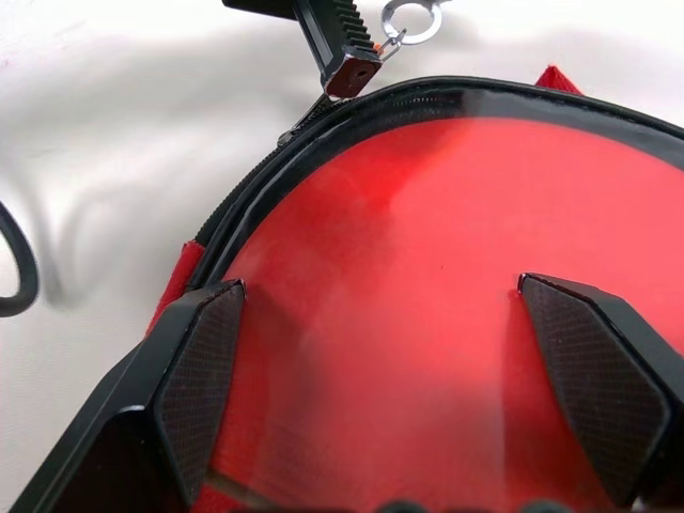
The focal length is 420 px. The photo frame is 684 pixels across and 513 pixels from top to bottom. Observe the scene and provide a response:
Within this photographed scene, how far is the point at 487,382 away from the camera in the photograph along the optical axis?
9.4 cm

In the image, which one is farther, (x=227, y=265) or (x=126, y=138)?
(x=126, y=138)

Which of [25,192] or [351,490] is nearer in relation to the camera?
[351,490]

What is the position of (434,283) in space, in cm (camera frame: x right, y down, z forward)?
(2.5, 0.7, 10.8)

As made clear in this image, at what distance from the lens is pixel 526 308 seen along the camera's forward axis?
103 mm

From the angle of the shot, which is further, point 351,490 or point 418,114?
point 418,114

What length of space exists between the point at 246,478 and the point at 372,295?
0.049m

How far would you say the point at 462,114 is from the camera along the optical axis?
0.456ft

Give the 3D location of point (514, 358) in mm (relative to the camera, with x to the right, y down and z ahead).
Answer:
(41, 24, 97)

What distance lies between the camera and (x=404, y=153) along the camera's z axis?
0.128 m

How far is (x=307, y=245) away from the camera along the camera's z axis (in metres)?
0.110

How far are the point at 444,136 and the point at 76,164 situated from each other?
0.440 feet

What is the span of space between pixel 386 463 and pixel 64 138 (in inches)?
6.55

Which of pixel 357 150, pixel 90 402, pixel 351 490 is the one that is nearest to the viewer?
pixel 90 402

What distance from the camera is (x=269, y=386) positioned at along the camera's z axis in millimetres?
91

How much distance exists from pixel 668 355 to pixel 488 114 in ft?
0.328

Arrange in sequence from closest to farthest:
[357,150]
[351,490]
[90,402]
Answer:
[90,402]
[351,490]
[357,150]

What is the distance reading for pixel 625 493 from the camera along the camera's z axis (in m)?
0.065

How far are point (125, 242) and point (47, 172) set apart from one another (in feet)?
0.154

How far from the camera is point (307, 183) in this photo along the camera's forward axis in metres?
0.118

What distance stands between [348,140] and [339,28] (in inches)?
1.21

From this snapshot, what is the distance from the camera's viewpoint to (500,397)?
0.302 feet

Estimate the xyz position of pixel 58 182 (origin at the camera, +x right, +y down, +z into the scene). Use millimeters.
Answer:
(-101, -27, 153)
